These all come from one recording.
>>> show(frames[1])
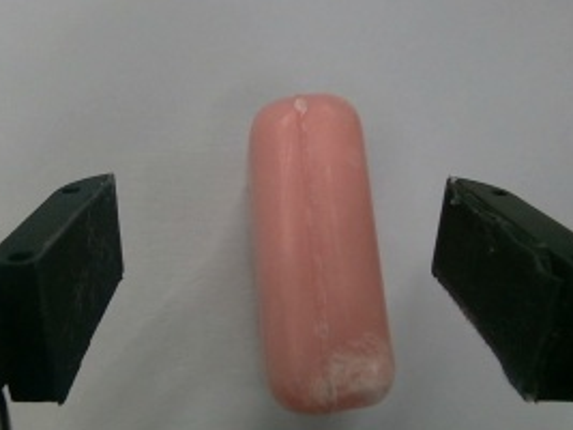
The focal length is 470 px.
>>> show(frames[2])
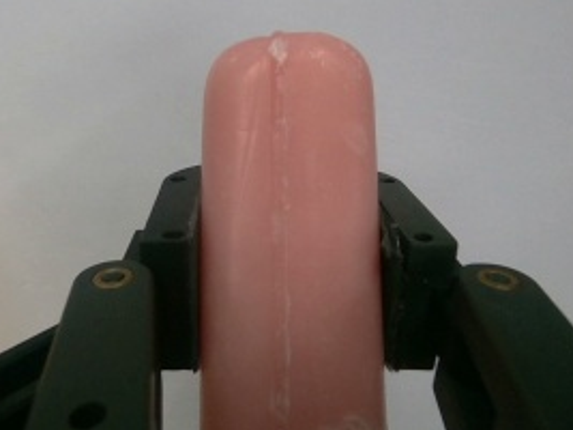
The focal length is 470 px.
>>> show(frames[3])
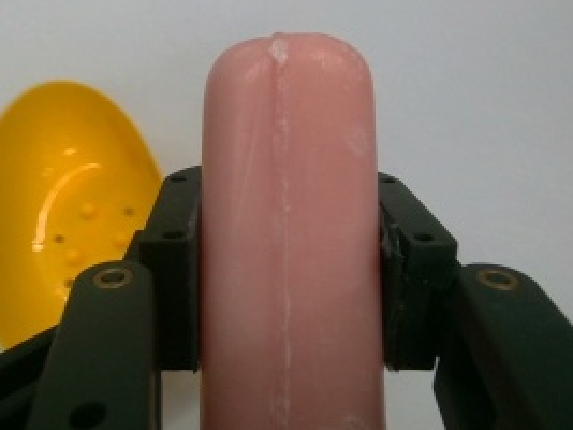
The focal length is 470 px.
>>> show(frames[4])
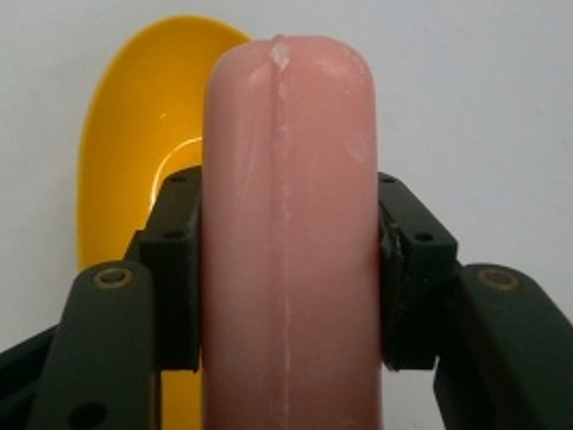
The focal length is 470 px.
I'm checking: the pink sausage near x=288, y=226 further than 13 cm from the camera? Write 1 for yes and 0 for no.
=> 0
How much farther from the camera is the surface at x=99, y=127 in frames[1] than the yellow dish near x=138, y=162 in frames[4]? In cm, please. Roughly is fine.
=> 2 cm
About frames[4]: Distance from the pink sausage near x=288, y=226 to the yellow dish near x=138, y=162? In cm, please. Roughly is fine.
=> 8 cm
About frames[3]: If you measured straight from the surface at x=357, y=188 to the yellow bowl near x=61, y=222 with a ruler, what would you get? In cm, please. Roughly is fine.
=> 15 cm
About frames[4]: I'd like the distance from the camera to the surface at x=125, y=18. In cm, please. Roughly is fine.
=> 19 cm
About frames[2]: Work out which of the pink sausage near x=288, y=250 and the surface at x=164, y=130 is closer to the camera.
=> the pink sausage near x=288, y=250
